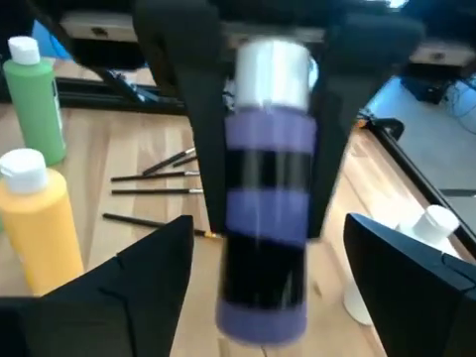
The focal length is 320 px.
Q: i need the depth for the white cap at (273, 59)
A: Approximately 10.4cm.
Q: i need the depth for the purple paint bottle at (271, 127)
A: Approximately 10.0cm.
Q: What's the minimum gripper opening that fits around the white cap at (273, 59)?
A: Probably around 2.4cm.
